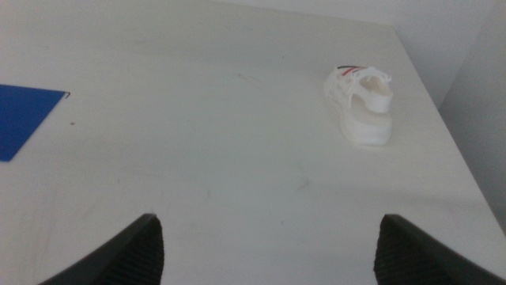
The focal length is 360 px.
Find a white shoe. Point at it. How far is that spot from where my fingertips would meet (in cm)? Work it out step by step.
Where the fingertips would meet: at (273, 237), depth ≈ 11.9 cm
White shoe: at (362, 109), depth ≈ 37.1 cm
Forward = object depth - fingertip depth = 37.1 - 11.9 = 25.2 cm
Right of the fingertips ≈ 10.7 cm
Down from the fingertips ≈ -6.5 cm
Total distance = √(forward² + right² + down²) = √(25.2² + 10.7² + (-6.5)²) = 28.1 cm
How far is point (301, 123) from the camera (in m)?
0.381
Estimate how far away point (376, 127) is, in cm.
36.4
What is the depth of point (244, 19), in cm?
57.8
